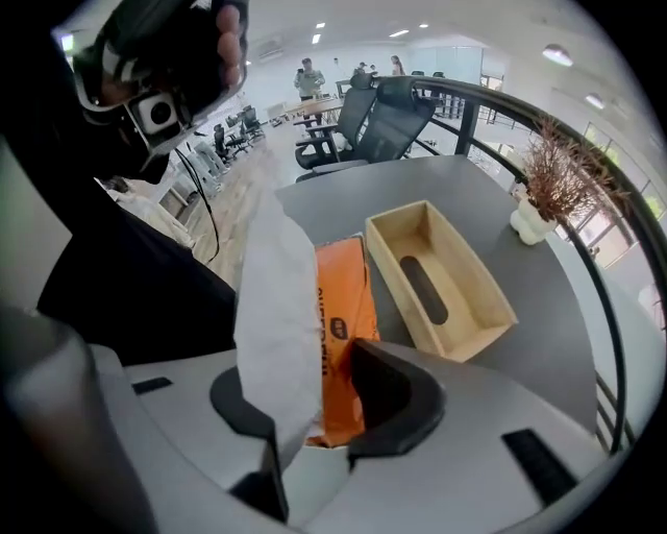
Depth to the wooden tissue holder at (474, 314), please. Answer in millimeters. Use a full sentence. The range from the camera to the wooden tissue holder at (474, 314) is 196 mm.
Where along the depth axis is the orange tissue pack at (339, 314), counting from the camera? Answer in millimeters. Use a full sentence. From the viewpoint of this photo, the orange tissue pack at (339, 314) is 96 mm away.
Can you estimate how far the wooden tissue holder at (474, 314) is from the orange tissue pack at (339, 314)? Answer in millimeters. Use a full sentence. Going straight from the orange tissue pack at (339, 314) to the wooden tissue holder at (474, 314) covers 252 mm.
Estimate the distance that separates the spot at pixel (306, 162) and the spot at pixel (222, 246). Answer in millimeters. Use a full sentence. As the crow flies, the spot at pixel (306, 162) to the spot at pixel (222, 246) is 1271 mm.
